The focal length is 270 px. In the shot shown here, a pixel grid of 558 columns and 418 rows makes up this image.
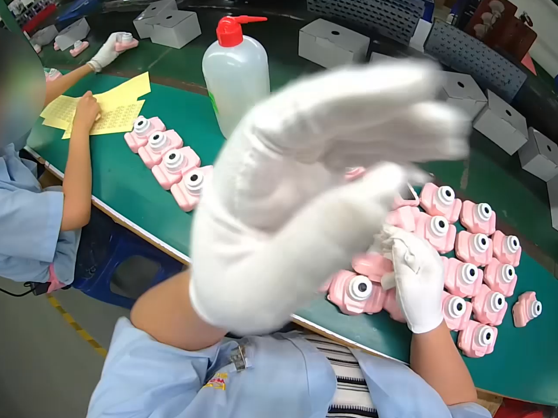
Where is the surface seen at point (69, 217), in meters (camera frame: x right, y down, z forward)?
(-0.376, 0.009, 0.372)

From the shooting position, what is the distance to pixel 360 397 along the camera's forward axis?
195mm

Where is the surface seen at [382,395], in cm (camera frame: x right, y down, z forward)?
(9.8, 17.1, 19.0)

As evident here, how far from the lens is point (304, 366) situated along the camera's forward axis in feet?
0.752

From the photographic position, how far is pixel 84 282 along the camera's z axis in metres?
0.636

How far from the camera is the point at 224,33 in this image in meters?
0.287

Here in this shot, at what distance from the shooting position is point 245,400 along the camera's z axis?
0.586 feet

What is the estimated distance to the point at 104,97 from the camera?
20.90 inches

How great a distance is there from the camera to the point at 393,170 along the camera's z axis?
63 mm

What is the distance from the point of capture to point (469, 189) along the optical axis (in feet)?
1.493

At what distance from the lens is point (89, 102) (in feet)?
1.567
